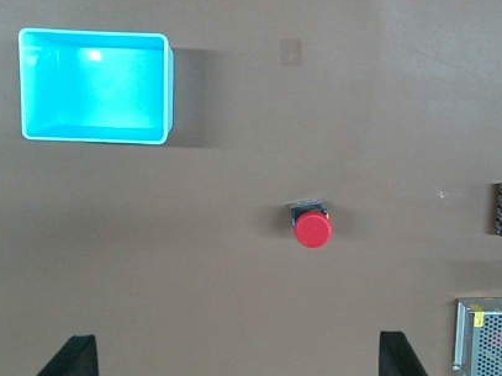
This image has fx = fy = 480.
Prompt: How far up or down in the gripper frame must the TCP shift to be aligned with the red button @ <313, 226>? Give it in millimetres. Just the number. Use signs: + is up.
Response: -30

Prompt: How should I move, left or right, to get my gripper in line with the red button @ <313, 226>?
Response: right

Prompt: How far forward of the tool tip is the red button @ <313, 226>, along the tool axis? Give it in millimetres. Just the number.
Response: 326

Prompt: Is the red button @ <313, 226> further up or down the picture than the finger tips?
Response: up

